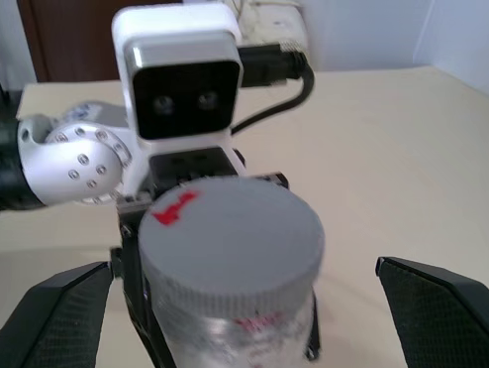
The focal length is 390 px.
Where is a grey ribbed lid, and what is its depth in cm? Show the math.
Location: (233, 245)
Endpoints: (140, 247), (323, 247)
Apparent size = 323 − 140 = 183 px
Real size ≈ 4.6 cm
Distance from the camera = focal length × real size ÷ apparent size = 390 × 4.6 ÷ 183 = 9.8 cm
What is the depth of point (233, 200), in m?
0.111
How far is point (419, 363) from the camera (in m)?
0.085
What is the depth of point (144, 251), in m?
0.096
